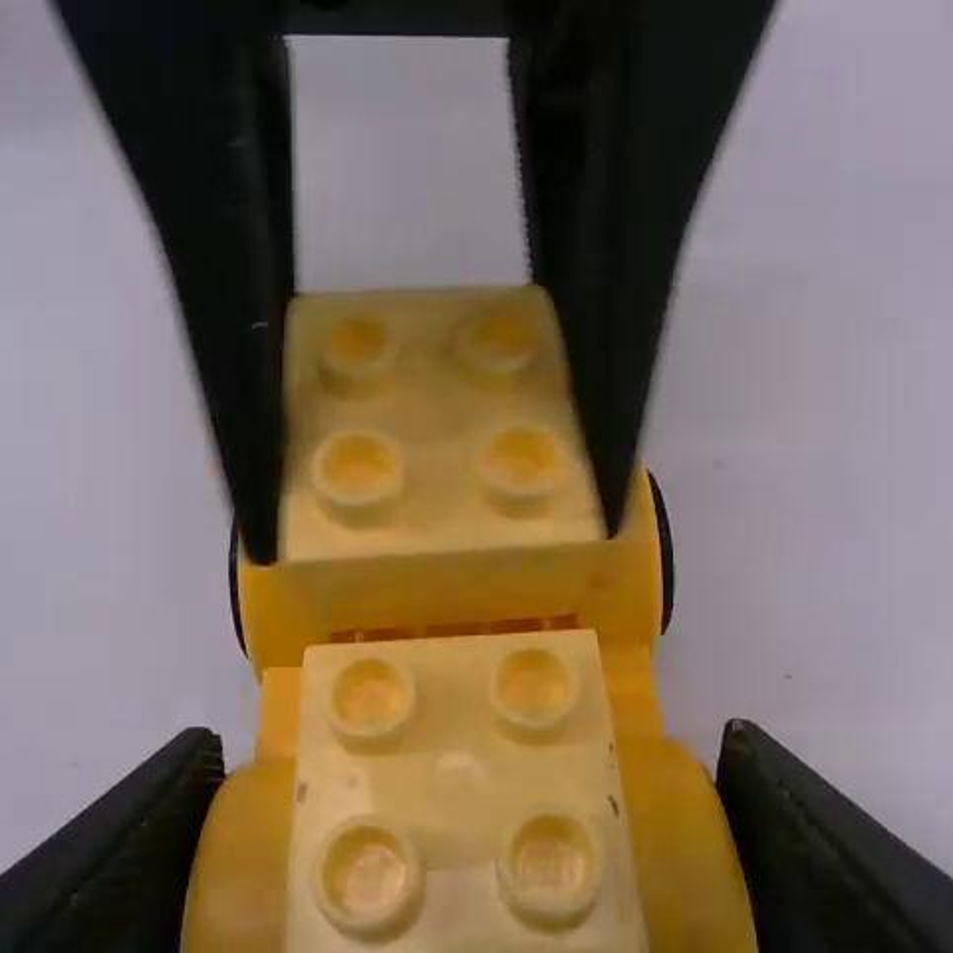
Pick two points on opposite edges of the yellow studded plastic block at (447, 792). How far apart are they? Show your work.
Real span ~ 3.1 cm
Endpoints: (295, 794), (620, 791)
Span in pixels = sqrt((620 - 295)**2 + (794 - 791)**2) = 325 px
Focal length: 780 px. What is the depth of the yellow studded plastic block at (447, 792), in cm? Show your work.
Distance = focal length * real span / span in pixels = 780 * 3.1 / 325 = 7.4 cm
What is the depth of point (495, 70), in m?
0.246
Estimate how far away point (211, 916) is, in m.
0.073
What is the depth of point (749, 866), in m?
0.082
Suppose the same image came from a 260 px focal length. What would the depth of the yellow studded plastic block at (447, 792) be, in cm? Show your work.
Distance = focal length * real span / span in pixels = 260 * 3.1 / 325 = 2.5 cm
